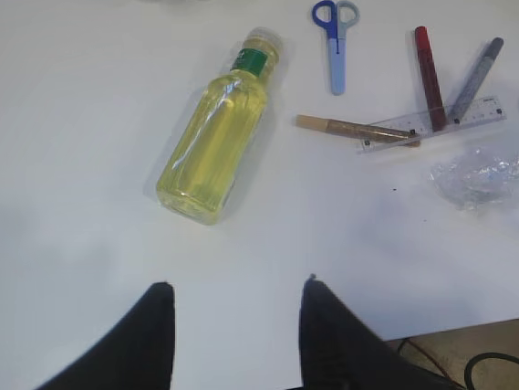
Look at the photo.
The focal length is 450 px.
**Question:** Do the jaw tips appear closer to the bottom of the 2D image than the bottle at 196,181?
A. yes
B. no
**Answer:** A

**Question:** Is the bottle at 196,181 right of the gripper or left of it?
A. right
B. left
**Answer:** B

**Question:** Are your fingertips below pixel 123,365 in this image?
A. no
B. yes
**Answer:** A

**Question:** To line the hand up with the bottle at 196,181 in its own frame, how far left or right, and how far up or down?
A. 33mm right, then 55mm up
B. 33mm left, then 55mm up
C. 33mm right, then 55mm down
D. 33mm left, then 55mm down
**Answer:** D

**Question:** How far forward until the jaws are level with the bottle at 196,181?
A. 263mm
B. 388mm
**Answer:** A

